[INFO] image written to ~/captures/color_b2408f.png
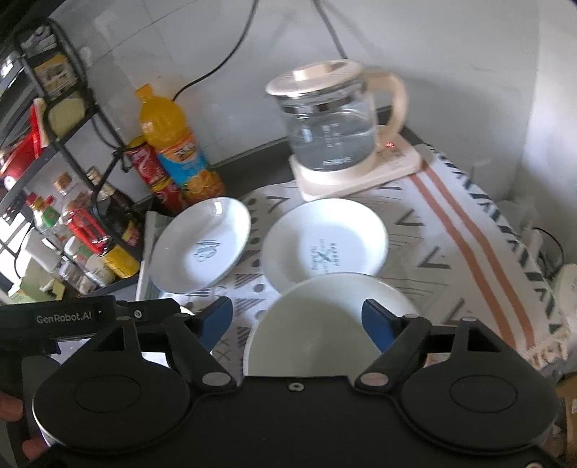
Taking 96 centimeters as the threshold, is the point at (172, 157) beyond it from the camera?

no

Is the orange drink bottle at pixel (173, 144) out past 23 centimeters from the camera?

yes

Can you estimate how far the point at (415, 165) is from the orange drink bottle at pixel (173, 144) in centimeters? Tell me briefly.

About 43.2 centimeters.

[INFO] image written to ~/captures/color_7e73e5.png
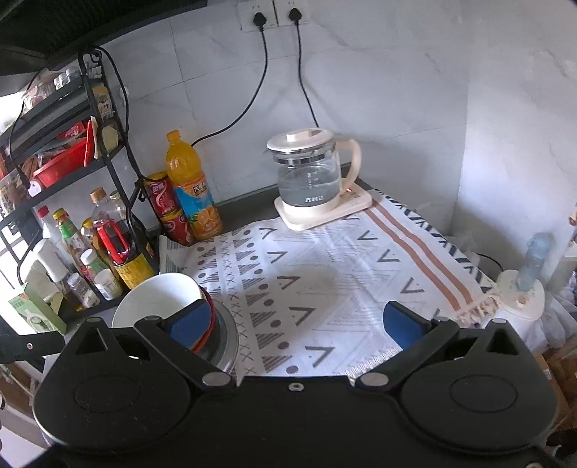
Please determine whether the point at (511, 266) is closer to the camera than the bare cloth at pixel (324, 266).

no

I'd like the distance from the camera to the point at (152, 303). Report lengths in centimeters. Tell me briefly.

38.6 centimeters from the camera.

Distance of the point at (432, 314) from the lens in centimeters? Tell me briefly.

40.1 centimeters.

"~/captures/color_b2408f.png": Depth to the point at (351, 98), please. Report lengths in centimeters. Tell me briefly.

34.7 centimeters.

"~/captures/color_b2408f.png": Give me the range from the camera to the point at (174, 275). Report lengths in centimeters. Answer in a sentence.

It's 44.6 centimeters away.

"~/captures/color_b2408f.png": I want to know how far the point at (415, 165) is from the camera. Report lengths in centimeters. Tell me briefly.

43.0 centimeters.

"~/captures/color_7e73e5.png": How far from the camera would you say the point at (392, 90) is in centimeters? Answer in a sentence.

That's 71.7 centimeters.

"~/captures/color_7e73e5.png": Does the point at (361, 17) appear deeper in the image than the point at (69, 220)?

yes

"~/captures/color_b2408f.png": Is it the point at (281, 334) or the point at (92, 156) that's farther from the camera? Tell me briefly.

The point at (92, 156), I'd say.

